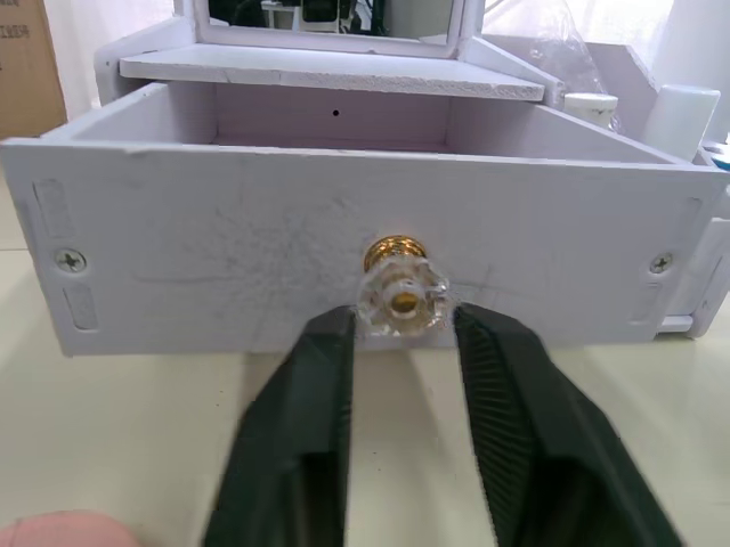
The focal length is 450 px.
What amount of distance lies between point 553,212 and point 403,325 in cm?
4.5

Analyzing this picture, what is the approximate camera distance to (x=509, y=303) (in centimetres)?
11.3

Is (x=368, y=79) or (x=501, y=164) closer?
(x=501, y=164)

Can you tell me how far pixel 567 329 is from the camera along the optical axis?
0.397ft

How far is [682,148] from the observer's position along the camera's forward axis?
8.40 inches

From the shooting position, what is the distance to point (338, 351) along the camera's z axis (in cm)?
7.9

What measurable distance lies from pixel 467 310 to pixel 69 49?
29.91 inches

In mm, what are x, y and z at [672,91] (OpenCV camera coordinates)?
(144, -82, 204)

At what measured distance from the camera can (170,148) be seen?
0.08m

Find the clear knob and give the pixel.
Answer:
[402,299]

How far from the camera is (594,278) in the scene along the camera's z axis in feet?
0.37

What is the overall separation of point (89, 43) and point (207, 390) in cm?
66.5

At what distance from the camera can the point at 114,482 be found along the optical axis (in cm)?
14.4

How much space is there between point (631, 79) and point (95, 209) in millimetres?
302

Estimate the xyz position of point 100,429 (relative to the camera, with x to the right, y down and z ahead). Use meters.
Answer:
(-0.096, 0.058, 0.163)

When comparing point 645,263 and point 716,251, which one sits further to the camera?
point 716,251

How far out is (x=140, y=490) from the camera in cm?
14.2

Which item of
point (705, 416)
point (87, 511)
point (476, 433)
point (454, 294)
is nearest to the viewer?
point (476, 433)
